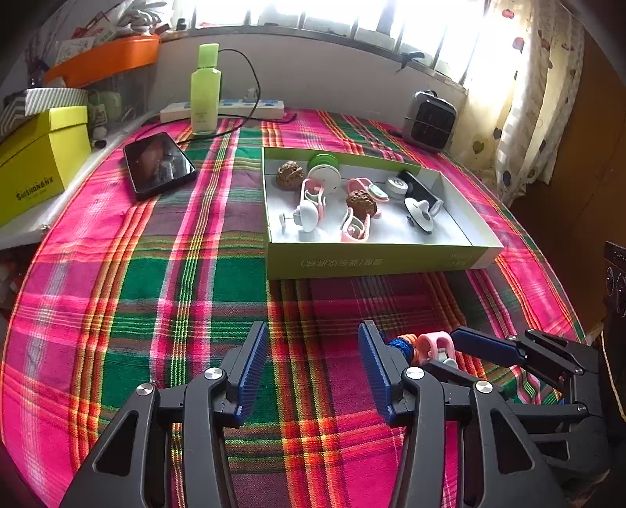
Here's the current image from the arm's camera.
[request] Estimate the distance that separates the power strip at x=235, y=107 and the point at x=450, y=205. [metres]
[reply] 0.409 meters
[request] Where in the image do you see the black phone, and how far from the camera (in metres)?
[reply] x=157, y=164, 0.224 meters
[request] The green-sided white box at x=376, y=257 and the point at x=216, y=284: distance in metres?
[reply] 0.113 meters
[request] Estimate depth: the small grey heater. [metres]
[reply] 0.411 meters
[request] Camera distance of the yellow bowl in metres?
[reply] The camera can't see the yellow bowl from here.
[request] How far away from the viewer does the point at x=116, y=168 sit in metres?
[reply] 0.229 meters
